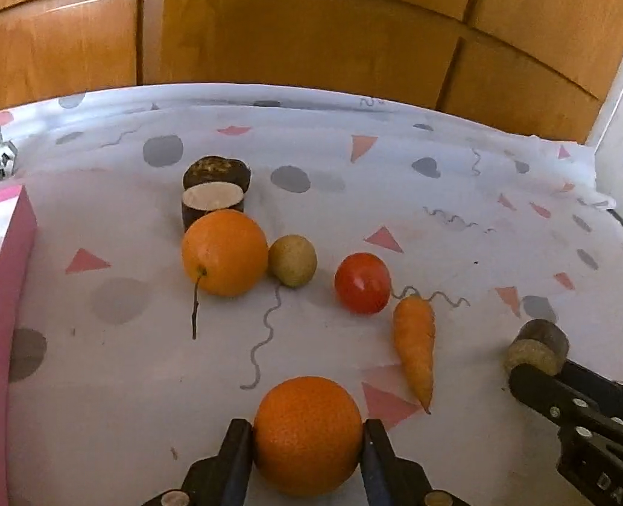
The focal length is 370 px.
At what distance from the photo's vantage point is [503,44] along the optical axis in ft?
1.421

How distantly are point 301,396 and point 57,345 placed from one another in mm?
113

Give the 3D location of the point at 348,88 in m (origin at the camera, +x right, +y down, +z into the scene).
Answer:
(0.048, -0.214, 0.443)

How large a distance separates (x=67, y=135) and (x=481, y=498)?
0.430 meters

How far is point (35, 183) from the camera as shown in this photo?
21.6 cm

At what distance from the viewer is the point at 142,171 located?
0.247 metres

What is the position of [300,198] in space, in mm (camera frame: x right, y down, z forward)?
(-8, -39, 263)

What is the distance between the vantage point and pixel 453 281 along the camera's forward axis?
0.223 metres

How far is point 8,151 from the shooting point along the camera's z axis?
23.5 cm

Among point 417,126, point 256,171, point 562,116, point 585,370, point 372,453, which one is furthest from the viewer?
point 562,116

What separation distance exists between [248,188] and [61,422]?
7.17 inches

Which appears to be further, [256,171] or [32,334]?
[256,171]

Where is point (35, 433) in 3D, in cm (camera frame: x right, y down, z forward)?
(-10.5, 6.1, 9.8)

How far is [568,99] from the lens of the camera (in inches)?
20.16

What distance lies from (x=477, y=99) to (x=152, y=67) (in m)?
0.441

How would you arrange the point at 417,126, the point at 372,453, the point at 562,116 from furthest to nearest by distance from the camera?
the point at 562,116
the point at 417,126
the point at 372,453

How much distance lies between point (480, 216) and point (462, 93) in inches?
10.96

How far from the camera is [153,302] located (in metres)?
0.162

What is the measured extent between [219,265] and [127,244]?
0.232 ft

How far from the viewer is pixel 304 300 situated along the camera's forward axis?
183 millimetres

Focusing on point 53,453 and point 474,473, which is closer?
point 53,453

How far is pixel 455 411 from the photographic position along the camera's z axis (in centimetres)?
14.7

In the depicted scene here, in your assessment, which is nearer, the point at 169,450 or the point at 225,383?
the point at 169,450
